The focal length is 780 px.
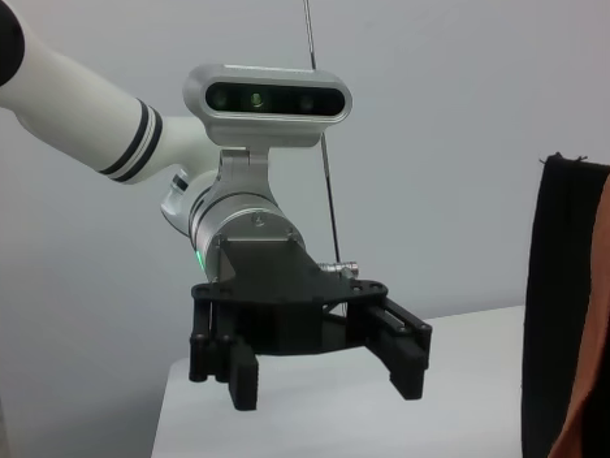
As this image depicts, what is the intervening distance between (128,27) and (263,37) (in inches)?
5.48

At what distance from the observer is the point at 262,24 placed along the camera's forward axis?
0.81 meters

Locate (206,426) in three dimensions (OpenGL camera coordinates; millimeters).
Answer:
(-81, -161, -651)

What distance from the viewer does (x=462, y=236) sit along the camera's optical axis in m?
0.86

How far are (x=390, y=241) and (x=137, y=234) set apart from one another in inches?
10.81

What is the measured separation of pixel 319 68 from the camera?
82.5 cm

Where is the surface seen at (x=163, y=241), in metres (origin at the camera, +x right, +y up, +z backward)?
(-0.153, -0.013, -0.849)

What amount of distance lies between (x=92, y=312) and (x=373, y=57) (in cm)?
40.8

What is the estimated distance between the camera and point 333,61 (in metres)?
0.82

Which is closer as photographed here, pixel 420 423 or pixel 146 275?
pixel 420 423

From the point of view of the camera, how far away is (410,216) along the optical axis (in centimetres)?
85.8

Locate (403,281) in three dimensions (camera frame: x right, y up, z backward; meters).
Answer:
(0.109, -0.058, -0.868)

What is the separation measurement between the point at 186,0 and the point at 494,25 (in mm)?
323

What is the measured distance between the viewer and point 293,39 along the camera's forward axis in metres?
0.82

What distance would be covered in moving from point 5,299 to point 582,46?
670 millimetres

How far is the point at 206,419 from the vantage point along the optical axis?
663 millimetres

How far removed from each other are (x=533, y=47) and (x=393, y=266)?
27.6 cm

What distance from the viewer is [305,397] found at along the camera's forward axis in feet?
2.24

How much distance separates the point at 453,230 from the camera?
86.3 centimetres

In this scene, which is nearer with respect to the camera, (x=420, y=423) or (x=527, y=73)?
(x=420, y=423)

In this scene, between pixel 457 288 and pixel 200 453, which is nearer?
pixel 200 453
